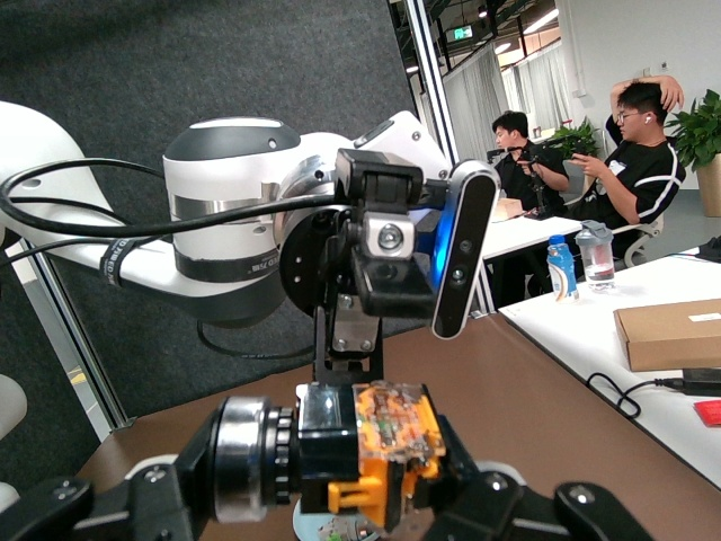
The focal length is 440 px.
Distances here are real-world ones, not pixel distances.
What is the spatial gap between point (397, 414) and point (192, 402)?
1338 mm

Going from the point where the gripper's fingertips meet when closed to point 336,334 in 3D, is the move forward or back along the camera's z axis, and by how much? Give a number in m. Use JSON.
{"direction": "forward", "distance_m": 0.091}

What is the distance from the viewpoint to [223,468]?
0.387 ft

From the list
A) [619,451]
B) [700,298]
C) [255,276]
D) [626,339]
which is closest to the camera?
[255,276]

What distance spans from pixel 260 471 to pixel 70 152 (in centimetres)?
41.2

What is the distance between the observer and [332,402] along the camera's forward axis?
0.13m

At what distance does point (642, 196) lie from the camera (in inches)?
85.42

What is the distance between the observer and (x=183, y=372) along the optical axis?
134.0cm

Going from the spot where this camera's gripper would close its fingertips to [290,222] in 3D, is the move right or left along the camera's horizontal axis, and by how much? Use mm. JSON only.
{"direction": "left", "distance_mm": 34}

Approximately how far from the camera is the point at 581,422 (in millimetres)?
768

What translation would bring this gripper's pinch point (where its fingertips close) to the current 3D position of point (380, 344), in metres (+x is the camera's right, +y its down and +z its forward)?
(0.021, -0.017, 0.100)

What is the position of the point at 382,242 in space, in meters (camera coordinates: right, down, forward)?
(0.008, -0.012, 0.180)

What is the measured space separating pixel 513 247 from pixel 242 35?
145.3cm

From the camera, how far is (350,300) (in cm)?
24.4

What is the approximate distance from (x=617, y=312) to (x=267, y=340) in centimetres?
95.8

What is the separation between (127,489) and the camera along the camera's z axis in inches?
4.15

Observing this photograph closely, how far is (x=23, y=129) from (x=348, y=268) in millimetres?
358

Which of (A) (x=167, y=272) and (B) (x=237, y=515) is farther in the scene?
(A) (x=167, y=272)

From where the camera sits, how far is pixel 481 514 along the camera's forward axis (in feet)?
0.31

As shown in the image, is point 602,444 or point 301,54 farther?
point 301,54

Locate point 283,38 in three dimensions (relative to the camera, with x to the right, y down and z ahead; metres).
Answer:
(-0.228, -0.668, 1.238)

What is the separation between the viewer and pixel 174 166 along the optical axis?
307mm

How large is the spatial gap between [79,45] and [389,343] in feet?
3.94

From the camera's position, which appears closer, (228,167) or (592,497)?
(592,497)

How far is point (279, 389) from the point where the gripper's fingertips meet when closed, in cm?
113.0

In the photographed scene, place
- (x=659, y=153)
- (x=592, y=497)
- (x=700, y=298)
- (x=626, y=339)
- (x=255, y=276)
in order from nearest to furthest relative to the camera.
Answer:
1. (x=592, y=497)
2. (x=255, y=276)
3. (x=626, y=339)
4. (x=700, y=298)
5. (x=659, y=153)

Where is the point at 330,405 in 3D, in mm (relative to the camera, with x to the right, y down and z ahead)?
(-10, 40, 132)
